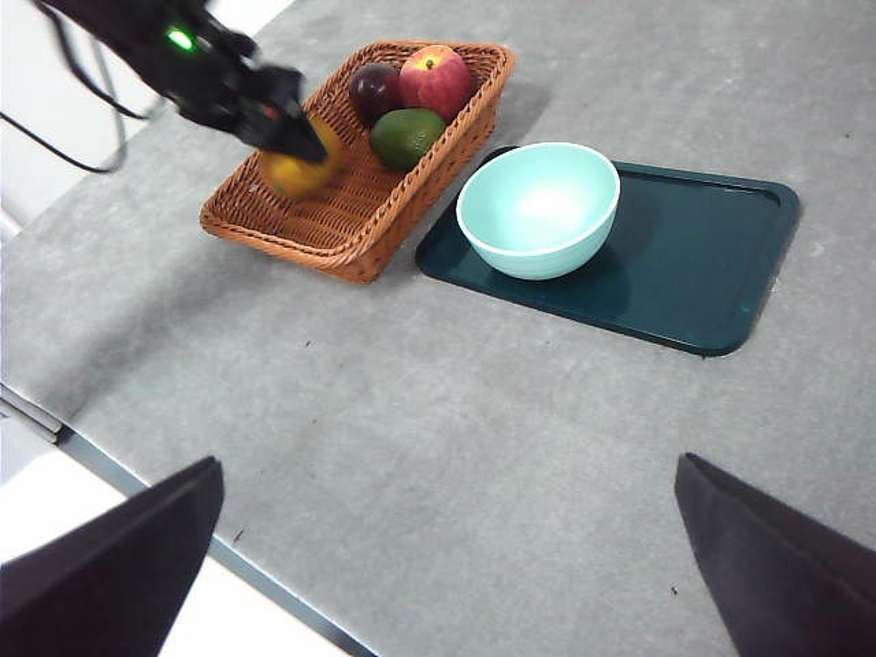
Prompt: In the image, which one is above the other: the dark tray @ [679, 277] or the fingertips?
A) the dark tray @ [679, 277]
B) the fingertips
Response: A

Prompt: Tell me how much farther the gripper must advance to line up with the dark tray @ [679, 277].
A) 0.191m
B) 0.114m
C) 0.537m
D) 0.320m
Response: D

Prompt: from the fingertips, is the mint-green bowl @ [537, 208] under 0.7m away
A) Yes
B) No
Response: A

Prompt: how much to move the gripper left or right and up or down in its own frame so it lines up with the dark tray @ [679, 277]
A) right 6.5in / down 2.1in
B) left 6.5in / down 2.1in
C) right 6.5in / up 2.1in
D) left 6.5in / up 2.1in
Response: A

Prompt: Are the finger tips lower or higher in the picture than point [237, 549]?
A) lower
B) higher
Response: B

